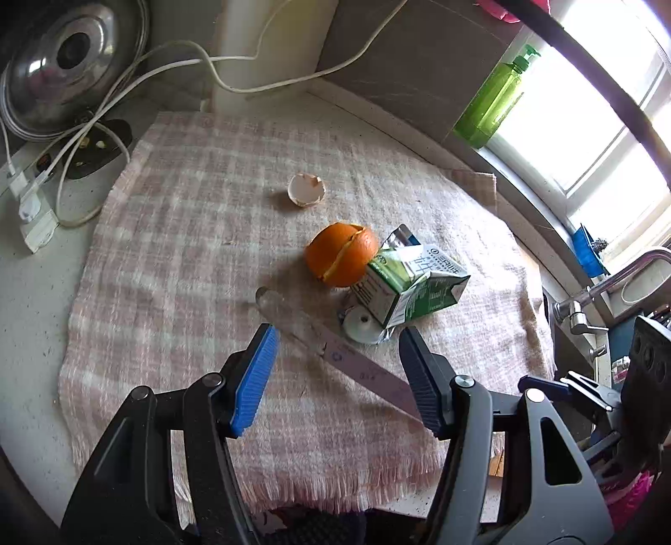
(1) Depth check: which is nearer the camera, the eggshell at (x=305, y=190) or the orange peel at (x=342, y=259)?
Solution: The orange peel is nearer.
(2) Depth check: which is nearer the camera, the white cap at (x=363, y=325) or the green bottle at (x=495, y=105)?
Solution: The white cap is nearer.
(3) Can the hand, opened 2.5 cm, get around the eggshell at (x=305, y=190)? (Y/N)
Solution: N.
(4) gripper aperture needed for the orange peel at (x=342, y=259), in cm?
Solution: I'd say 6.3 cm.
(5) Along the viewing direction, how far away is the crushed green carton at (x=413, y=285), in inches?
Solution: 8.2 in from the camera.
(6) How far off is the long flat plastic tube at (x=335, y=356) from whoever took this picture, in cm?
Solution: Roughly 20.8 cm.
